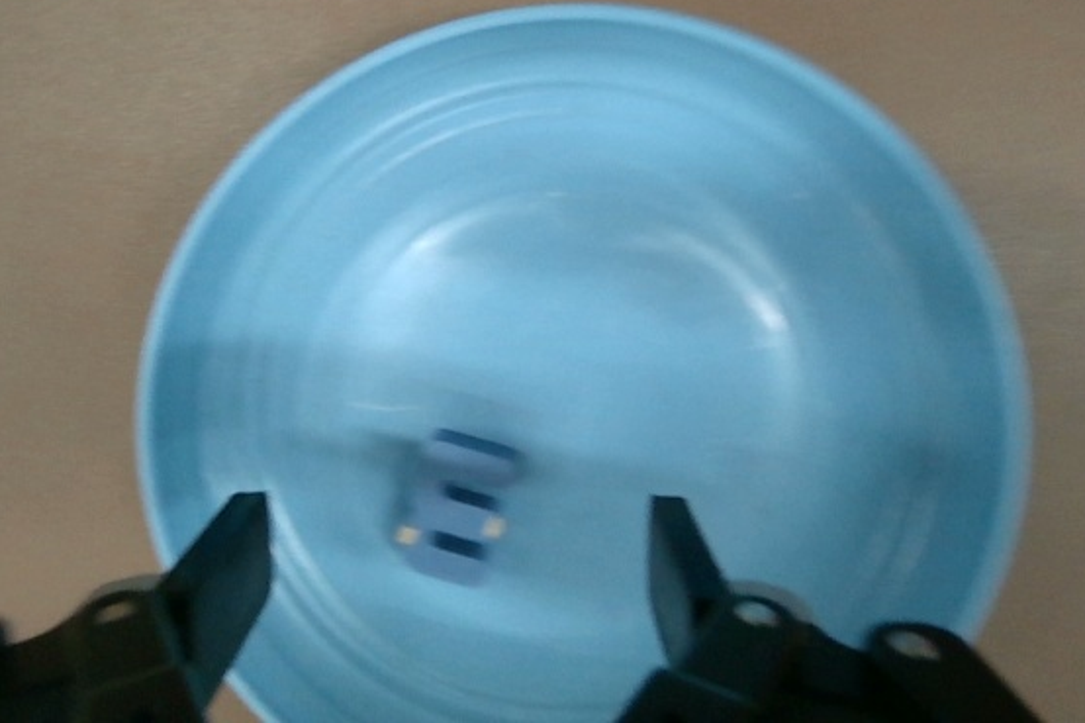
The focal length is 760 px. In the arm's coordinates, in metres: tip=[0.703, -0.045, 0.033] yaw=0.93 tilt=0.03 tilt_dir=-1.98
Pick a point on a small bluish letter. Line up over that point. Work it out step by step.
Small bluish letter: pixel (457, 508)
Where the gripper would land: (469, 494)
Gap right in the image: about -0.003 m
Gap up in the image: about -0.003 m
Image right, in the arm's axes = (cos(yaw), sin(yaw)) = (cos(0.93), sin(0.93)) = (0.598, 0.802)
Image up, in the arm's axes = (-sin(yaw), cos(yaw)) = (-0.802, 0.598)
Move = gap right * image right + gap up * image up = -0.003 * (0.598, 0.802) + (-0.003) * (-0.802, 0.598) = (0.001, -0.004) m
Goal = tip + move = (0.703, -0.045) + (0.001, -0.004) = (0.704, -0.049) m
Length of the move = sqrt(0.001^2 + (-0.004)^2) = 0.004 m
Already lined up (within 0.02 m)? 0.004 < 0.02, so yes
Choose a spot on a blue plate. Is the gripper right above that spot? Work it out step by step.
Blue plate: pixel (657, 253)
Where the gripper would land: (469, 494)
Gap right in the image: about 0.048 m
Gap up in the image: about 0.061 m
Image right, in the arm's axes = (cos(yaw), sin(yaw)) = (cos(0.93), sin(0.93)) = (0.598, 0.802)
Image up, in the arm's axes = (-sin(yaw), cos(yaw)) = (-0.802, 0.598)
Move = gap right * image right + gap up * image up = 0.048 * (0.598, 0.802) + 0.061 * (-0.802, 0.598) = (-0.020, 0.075) m
Goal = tip + move = (0.703, -0.045) + (-0.020, 0.075) = (0.683, 0.030) m
Length of the move = sqrt((-0.020)^2 + 0.075^2) = 0.078 m
Lined up (within 0.02 m)? 0.078 >= 0.02, so no
